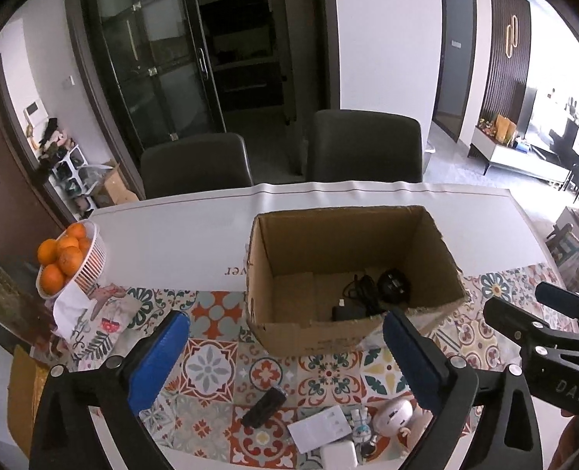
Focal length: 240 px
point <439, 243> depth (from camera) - 25.6 cm
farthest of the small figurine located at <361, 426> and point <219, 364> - Point <219, 364>
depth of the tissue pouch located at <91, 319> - 30.4 cm
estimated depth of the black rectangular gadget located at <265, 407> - 25.2 cm
